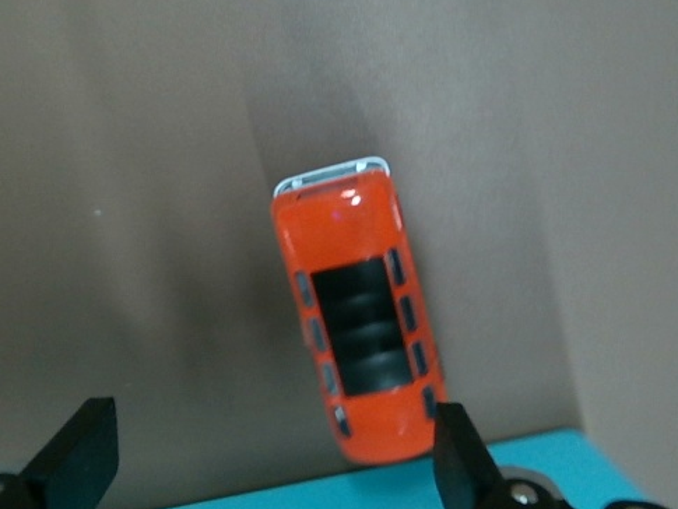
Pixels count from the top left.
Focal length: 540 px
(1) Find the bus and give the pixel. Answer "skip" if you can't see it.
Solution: (x=355, y=319)
